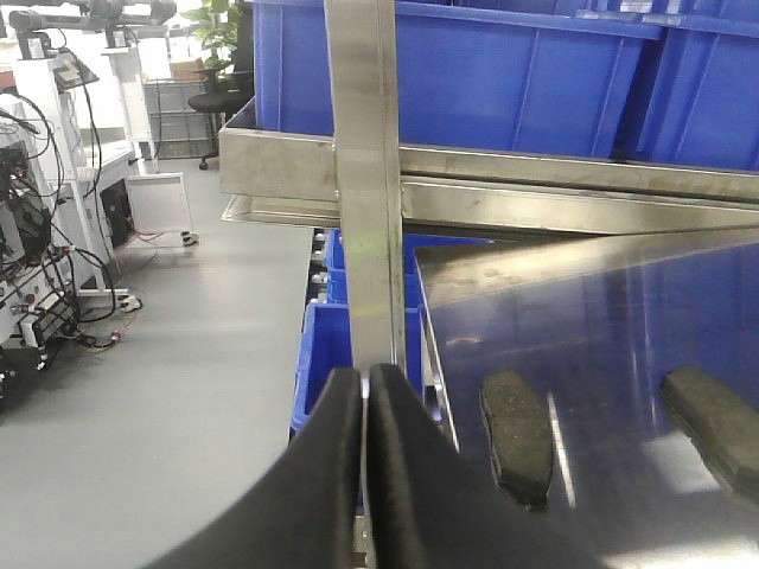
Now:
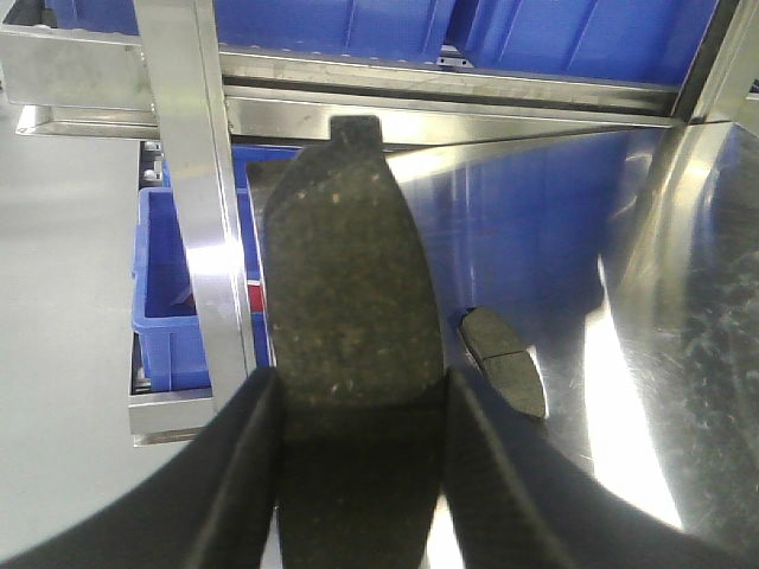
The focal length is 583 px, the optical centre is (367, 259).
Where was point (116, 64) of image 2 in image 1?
[310, 158]
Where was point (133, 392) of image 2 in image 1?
hidden
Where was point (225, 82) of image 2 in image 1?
[402, 173]
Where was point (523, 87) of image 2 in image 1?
[706, 180]
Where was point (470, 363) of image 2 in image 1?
[678, 424]
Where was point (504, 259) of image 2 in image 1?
[706, 330]
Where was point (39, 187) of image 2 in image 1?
[217, 322]
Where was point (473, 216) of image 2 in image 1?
[662, 292]
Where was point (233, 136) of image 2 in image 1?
[404, 222]
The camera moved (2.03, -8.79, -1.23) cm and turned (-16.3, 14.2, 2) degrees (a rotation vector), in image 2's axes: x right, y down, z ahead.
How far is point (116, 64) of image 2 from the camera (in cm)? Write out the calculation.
Match in image 1: (310, 158)
Lens distortion: small
Corrected for the turn = (310, 158) rotated by (16.3, -14.2, -2) degrees = (135, -35)
Parallax in y = -35 - 64 = -99 px
Pixels from centre = -35 - 259 = -294 px
Depth = (focal length * move down - pixels from centre * move ahead) / parallax = (583 * (-8.79) - (-294) * (-1.23)) / (-99) = (-5124.57 - 361.62) / (-99) = -5486.19 / (-99) = 55.4 cm
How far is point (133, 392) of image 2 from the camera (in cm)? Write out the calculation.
Match in image 1: hidden, so can't triangulate
Estimated depth: about 88.7 cm
